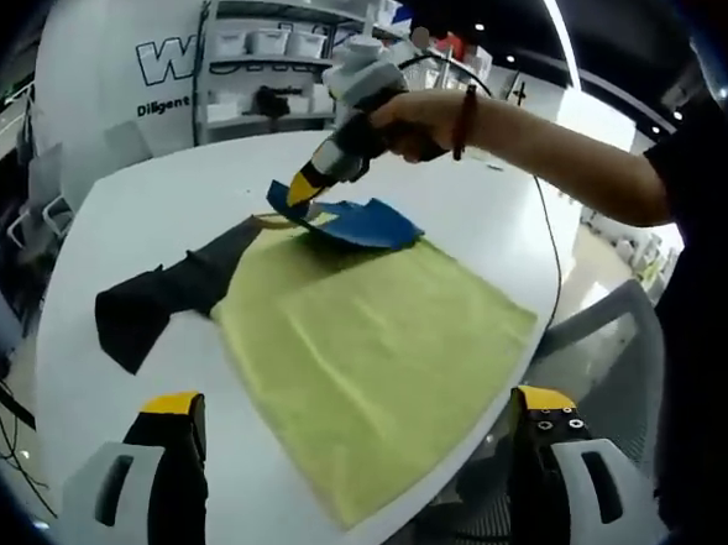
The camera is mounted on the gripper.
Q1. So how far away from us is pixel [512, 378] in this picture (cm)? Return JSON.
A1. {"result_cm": 25.9}

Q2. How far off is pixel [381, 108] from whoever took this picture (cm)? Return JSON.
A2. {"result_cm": 20.5}

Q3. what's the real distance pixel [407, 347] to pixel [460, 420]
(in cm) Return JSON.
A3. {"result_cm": 9.9}

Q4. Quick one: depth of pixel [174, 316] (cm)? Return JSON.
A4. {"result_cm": 24.7}

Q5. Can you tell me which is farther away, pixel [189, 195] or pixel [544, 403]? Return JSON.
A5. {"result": "pixel [189, 195]"}

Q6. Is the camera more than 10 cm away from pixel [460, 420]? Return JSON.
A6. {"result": true}

